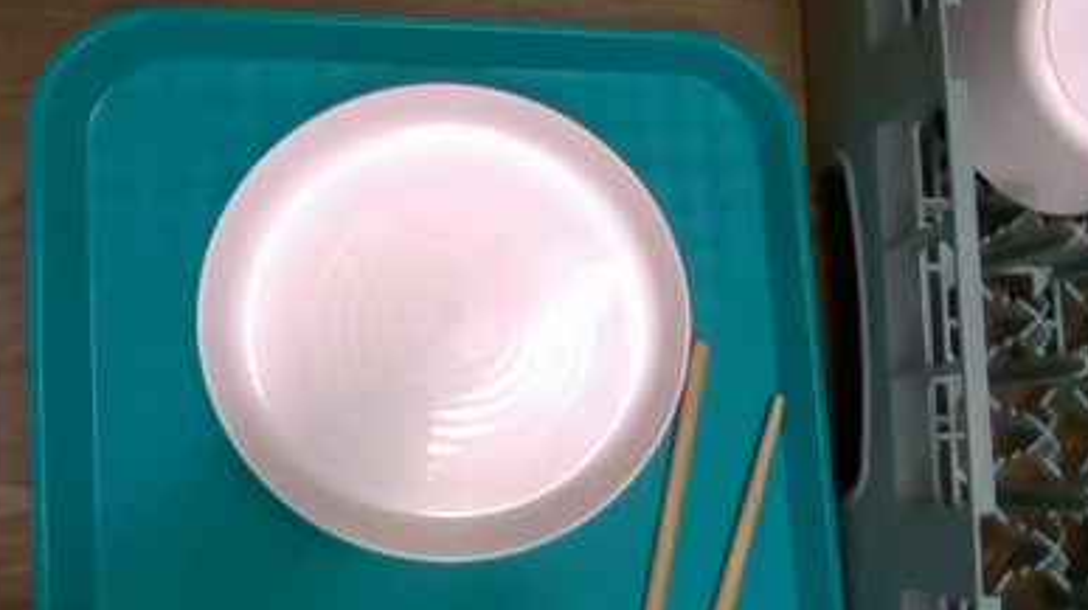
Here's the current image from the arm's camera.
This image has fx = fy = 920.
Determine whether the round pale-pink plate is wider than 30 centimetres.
no

